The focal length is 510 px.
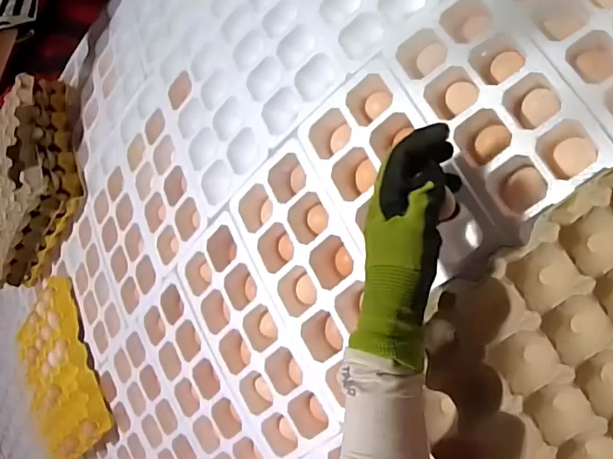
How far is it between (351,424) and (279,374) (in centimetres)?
28.3

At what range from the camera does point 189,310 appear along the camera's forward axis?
26.42 inches

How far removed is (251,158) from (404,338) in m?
0.346

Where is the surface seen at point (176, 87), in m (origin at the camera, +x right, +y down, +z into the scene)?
(-0.205, -0.205, 0.728)

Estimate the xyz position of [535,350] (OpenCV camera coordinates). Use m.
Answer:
(0.187, 0.102, 0.385)

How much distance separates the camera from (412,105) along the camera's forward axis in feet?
1.587

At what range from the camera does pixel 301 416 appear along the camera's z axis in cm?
57.2

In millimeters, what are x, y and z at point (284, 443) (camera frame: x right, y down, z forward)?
(-39, 251, 582)

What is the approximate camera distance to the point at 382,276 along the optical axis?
1.146 ft

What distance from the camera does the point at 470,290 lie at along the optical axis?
15.92 inches

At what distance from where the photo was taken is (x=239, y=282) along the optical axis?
621 millimetres

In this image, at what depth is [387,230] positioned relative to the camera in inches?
13.92

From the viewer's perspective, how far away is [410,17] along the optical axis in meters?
0.499

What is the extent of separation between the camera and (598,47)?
1.366 ft
